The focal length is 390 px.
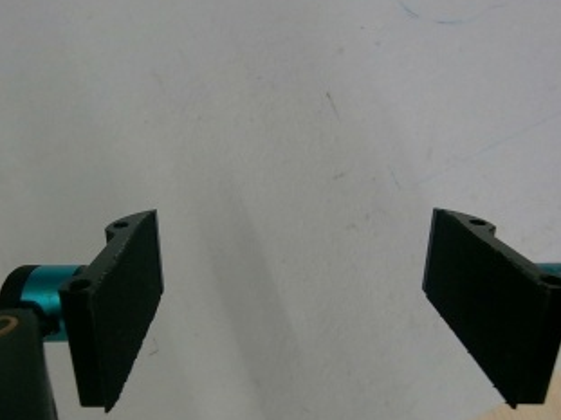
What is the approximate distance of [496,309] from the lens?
8.2cm

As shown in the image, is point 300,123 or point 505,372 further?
point 300,123

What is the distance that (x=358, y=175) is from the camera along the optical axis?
0.21 metres

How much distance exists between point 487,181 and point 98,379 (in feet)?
0.72

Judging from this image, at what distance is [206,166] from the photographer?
20.1 centimetres

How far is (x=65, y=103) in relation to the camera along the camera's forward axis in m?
0.19

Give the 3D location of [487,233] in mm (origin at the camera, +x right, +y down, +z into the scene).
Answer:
(46, 5, 90)

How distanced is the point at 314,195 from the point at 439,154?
7.4 cm

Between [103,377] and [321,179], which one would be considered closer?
[103,377]

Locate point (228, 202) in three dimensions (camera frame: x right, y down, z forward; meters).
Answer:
(-0.027, -0.004, 0.201)

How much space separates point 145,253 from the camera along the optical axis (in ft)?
0.30

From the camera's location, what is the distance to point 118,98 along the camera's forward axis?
0.20 m

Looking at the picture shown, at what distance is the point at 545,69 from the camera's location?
9.34 inches

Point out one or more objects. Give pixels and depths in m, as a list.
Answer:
- mat (276, 103): 0.211 m

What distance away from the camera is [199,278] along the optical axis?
19.4cm

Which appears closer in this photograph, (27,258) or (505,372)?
(505,372)

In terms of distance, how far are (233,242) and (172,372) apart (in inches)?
2.75

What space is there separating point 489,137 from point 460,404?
0.473 feet
